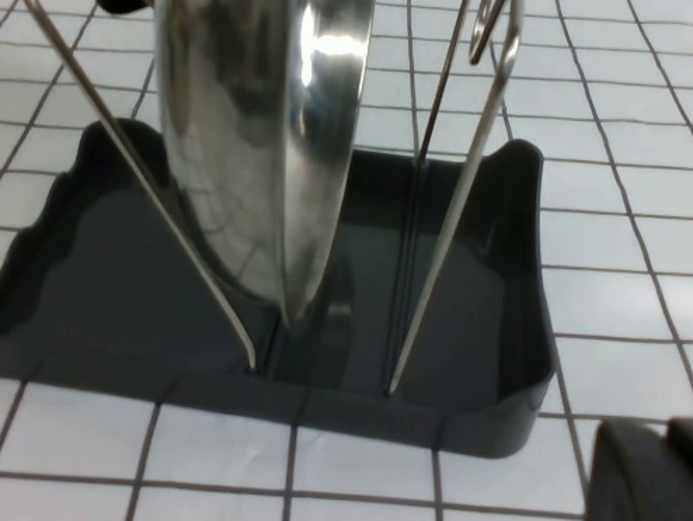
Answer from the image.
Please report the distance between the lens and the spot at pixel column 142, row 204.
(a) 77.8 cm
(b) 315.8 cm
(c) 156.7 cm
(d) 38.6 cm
(d)
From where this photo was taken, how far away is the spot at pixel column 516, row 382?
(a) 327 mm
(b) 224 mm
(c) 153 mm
(a)
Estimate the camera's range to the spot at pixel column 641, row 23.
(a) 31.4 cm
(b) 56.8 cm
(b)
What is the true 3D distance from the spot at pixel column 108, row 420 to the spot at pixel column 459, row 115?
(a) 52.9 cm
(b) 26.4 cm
(b)
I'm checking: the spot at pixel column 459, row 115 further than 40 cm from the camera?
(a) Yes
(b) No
(a)
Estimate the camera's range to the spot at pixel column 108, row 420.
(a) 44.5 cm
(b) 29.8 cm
(b)
